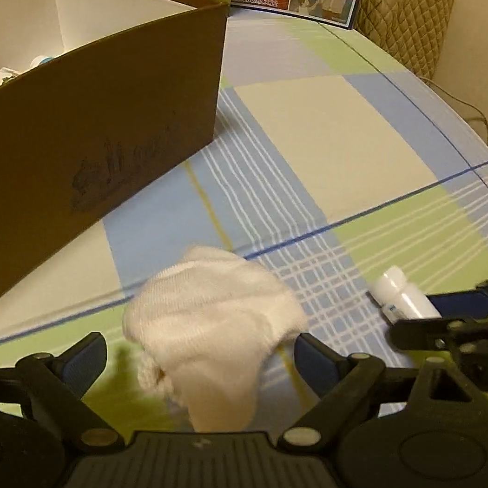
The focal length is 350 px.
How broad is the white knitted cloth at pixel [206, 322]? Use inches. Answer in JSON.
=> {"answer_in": 2.6}
